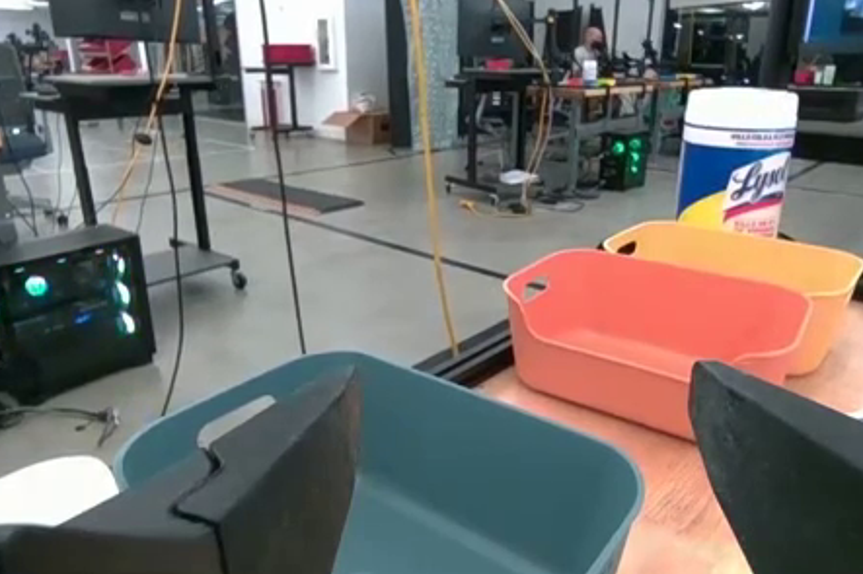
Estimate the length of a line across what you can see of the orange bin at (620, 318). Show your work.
Physical size ~ 18.7 cm
Edges: (510, 319), (786, 372)
Size in the image = sqrt((786 - 510)**2 + (372 - 319)**2) = 281 px
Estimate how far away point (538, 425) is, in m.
0.30
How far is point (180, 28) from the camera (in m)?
2.23
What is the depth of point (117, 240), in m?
1.89
